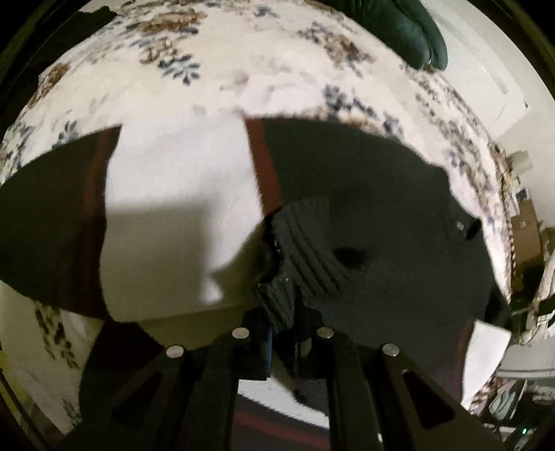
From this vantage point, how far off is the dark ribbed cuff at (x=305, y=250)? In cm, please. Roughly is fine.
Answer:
13 cm.
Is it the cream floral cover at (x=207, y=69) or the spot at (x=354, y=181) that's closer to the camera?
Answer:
The spot at (x=354, y=181).
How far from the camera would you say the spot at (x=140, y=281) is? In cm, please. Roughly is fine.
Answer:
13 cm.
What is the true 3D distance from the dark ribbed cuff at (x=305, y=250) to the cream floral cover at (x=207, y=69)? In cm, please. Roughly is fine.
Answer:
25 cm.
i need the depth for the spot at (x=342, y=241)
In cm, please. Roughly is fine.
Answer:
15 cm.
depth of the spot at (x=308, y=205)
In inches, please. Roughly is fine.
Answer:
6 in.
